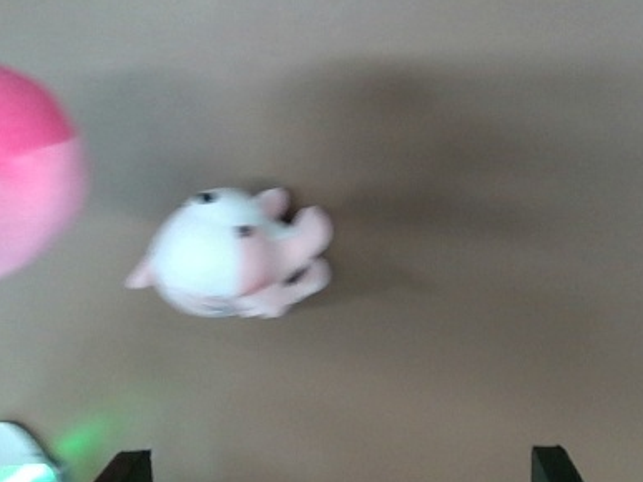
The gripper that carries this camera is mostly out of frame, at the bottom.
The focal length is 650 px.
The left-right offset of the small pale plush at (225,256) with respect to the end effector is 12.0 cm left.
